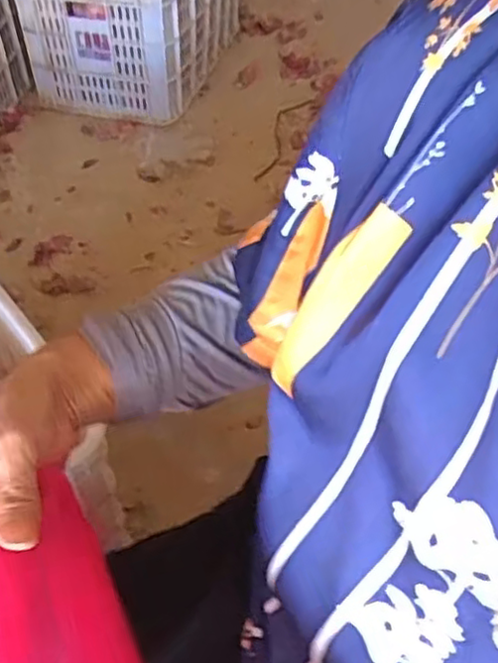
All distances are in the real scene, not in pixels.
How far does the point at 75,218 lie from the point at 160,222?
0.17m

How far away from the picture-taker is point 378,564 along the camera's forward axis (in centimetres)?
28.3

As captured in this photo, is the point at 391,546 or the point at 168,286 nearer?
the point at 391,546

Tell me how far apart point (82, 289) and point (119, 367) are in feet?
2.67

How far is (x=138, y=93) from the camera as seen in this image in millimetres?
1458

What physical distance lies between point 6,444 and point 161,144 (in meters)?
1.18

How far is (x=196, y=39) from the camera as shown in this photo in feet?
4.84

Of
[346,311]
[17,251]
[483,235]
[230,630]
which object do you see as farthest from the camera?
[17,251]

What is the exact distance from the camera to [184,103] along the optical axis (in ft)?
5.02

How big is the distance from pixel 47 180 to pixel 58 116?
20.6 cm

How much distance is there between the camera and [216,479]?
3.206ft

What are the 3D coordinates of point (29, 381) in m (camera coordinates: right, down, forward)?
(-0.124, 0.028, 0.374)

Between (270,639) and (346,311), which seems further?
(270,639)

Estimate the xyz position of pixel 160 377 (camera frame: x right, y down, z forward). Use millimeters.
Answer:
(-57, 29, 426)

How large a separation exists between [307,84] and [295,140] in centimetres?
25.6

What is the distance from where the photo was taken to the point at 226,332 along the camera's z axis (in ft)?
1.48

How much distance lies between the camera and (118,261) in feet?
4.05

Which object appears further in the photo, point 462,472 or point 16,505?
point 16,505

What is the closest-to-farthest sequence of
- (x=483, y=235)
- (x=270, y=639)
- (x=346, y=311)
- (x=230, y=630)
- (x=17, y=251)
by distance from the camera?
1. (x=483, y=235)
2. (x=346, y=311)
3. (x=270, y=639)
4. (x=230, y=630)
5. (x=17, y=251)

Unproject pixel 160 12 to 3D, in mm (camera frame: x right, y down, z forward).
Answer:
(-175, -616, 1333)

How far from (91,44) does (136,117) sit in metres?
0.17

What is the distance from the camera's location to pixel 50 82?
4.949ft

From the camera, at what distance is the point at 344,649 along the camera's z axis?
0.968ft
